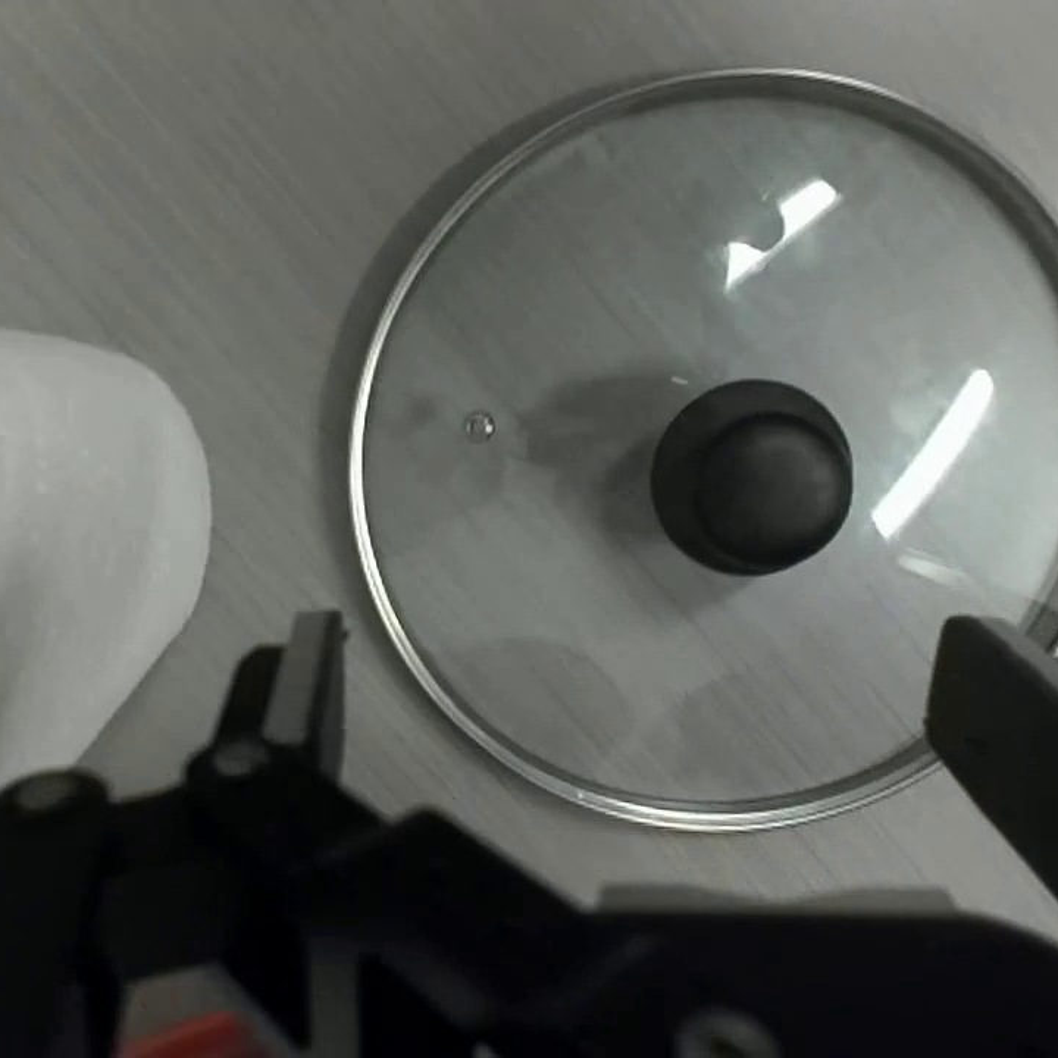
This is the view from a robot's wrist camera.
Q1. Verify: width of the black knob at column 753, row 465 > 0.03 m?
A1. Yes.

